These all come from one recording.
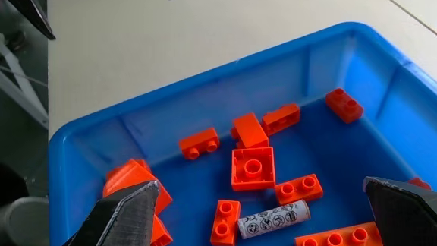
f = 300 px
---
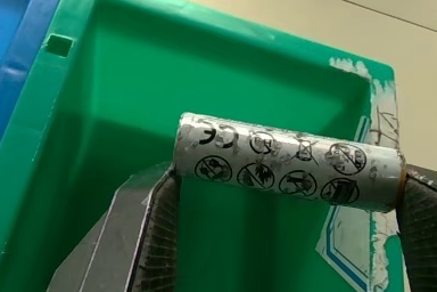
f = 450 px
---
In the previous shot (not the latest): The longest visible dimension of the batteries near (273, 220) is 0.046 metres.
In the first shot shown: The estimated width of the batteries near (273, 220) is 0.013 metres.
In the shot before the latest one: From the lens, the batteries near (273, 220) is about 0.190 metres away.
